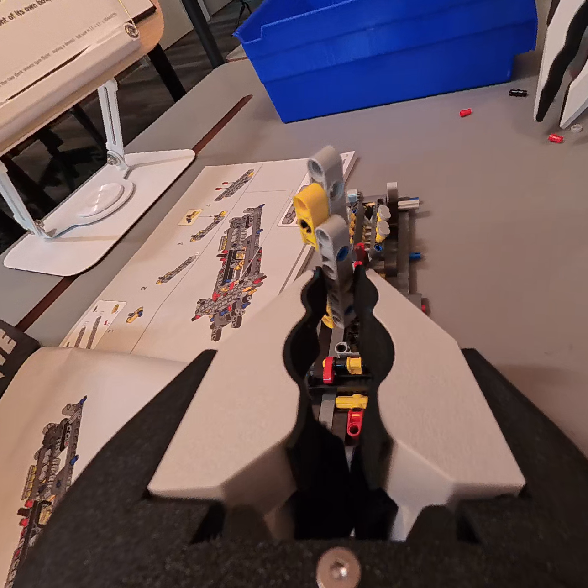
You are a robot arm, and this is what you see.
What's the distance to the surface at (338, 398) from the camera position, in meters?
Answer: I'd estimate 0.20 meters.
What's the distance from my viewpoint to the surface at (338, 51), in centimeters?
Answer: I'd say 39 centimeters.
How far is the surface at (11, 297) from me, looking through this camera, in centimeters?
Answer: Roughly 43 centimeters from the viewpoint.
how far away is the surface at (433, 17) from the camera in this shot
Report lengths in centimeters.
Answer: Its depth is about 34 centimeters.
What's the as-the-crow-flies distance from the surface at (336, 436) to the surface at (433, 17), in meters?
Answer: Estimated: 0.38 meters.
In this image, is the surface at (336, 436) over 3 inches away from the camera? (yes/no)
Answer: Yes.
